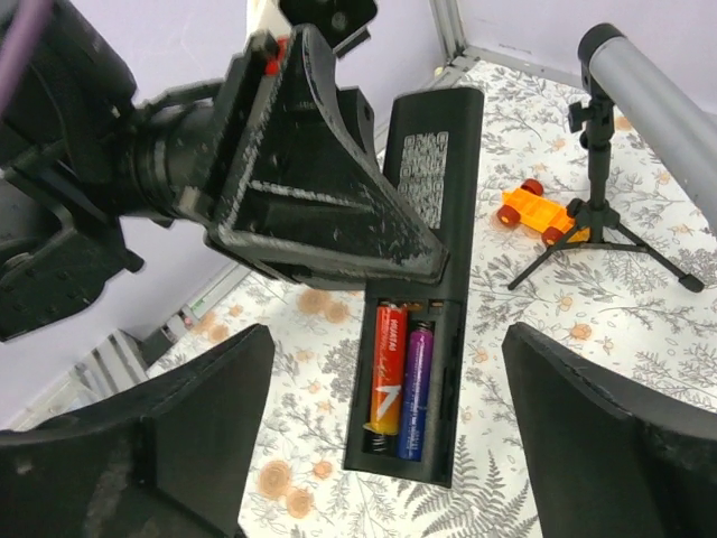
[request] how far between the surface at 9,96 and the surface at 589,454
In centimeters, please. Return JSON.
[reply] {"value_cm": 23.4}
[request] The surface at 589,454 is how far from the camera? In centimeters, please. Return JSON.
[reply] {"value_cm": 8.3}
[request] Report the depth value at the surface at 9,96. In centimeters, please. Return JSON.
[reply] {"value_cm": 19.8}
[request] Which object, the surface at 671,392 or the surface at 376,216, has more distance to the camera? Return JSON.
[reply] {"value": "surface at 671,392"}
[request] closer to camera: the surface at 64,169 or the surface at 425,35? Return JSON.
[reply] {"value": "surface at 64,169"}
